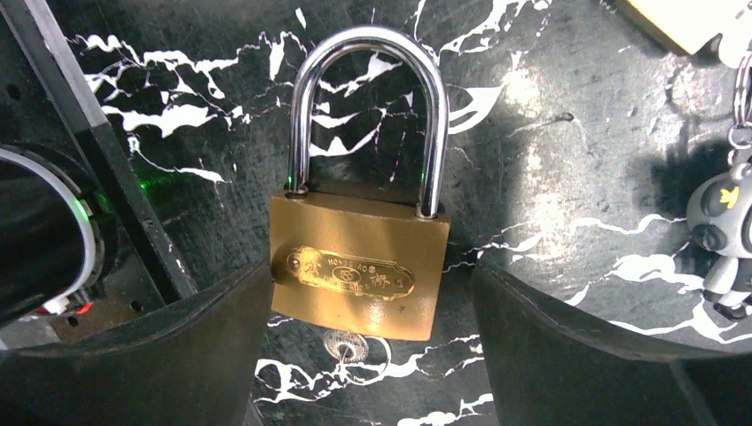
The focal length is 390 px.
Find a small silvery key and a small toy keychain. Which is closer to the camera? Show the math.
Small silvery key: pixel (342, 344), depth ≈ 16.6 cm
Small toy keychain: pixel (723, 240), depth ≈ 11.4 cm
Comparison: 11.4 < 16.6
Closer: small toy keychain
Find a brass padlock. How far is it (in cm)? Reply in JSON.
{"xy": [359, 275], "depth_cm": 14.1}
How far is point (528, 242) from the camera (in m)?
0.145
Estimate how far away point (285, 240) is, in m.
0.143
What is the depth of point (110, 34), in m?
0.142
